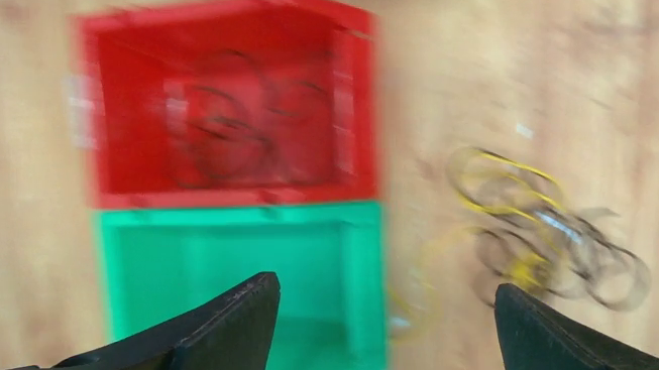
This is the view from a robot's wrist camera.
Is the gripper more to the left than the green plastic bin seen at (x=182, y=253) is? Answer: No.
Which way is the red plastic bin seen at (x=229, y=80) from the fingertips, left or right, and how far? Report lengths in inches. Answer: Left by 4.9 inches.
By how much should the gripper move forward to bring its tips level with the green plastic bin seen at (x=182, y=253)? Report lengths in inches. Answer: ~4.9 inches.
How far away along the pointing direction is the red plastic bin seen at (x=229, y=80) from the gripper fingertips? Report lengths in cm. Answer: ~21.7 centimetres.
